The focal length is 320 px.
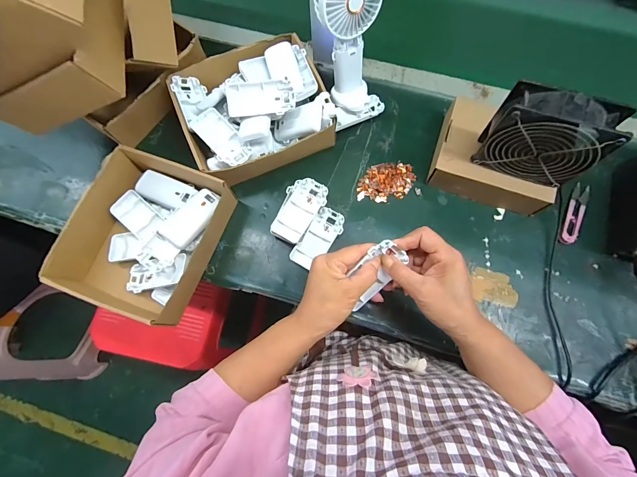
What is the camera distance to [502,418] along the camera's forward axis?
0.924ft

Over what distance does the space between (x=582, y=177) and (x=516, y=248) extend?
0.156 meters

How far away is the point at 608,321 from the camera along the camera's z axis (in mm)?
436

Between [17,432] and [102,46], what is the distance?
1.479 meters

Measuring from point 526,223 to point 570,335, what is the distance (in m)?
0.163

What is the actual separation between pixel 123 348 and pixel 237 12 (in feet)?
2.524

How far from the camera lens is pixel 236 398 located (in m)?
0.353

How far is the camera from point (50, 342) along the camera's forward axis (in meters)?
1.285

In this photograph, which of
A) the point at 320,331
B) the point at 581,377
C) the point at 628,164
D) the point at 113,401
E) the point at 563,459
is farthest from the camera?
the point at 113,401

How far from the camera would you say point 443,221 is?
1.599 ft

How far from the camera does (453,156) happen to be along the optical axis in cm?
45.6

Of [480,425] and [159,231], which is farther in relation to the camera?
[159,231]

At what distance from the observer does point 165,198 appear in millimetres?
483

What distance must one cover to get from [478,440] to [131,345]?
28.51 inches

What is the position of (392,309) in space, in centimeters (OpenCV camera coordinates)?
(10.5, 10.1, 45.6)

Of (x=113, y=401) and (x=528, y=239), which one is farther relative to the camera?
(x=113, y=401)

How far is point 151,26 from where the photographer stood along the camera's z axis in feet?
1.430

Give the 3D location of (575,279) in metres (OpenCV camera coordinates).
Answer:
(0.360, 0.057, 0.449)

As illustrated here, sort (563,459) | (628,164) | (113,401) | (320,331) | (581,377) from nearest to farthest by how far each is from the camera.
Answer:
1. (563,459)
2. (320,331)
3. (581,377)
4. (628,164)
5. (113,401)

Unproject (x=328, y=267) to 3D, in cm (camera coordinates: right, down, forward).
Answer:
(1.1, 3.2, 34.9)

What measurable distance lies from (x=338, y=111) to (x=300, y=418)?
44.4 centimetres

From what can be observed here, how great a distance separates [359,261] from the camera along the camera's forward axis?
0.362m

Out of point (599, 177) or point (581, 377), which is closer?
point (581, 377)
